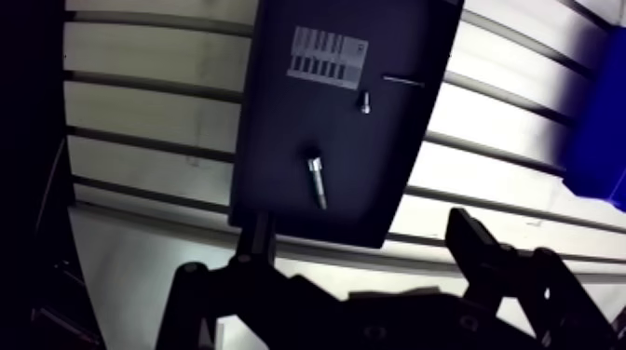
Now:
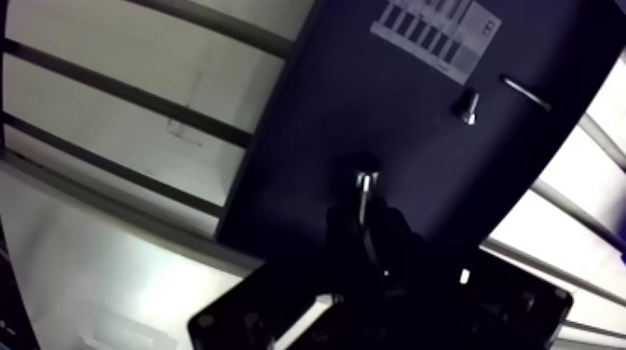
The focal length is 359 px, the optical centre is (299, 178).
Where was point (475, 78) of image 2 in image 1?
[363, 83]
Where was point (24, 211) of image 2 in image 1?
[96, 242]
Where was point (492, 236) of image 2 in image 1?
[430, 188]
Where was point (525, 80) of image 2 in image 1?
[402, 72]
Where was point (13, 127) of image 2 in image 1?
[81, 184]
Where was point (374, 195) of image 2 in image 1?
[321, 172]
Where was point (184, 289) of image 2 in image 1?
hidden
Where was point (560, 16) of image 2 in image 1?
[412, 21]
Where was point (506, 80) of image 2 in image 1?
[384, 77]
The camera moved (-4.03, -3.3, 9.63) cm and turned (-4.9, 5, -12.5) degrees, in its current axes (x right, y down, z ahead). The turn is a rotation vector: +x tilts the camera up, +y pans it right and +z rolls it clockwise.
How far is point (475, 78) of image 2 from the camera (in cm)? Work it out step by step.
Match in image 1: (363, 83)
Lens distortion: too large to triangulate
Estimated depth ≈ 14.4 cm
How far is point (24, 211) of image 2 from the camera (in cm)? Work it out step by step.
Match in image 1: (96, 242)
Lens distortion: too large to triangulate
Estimated depth ≈ 19.3 cm
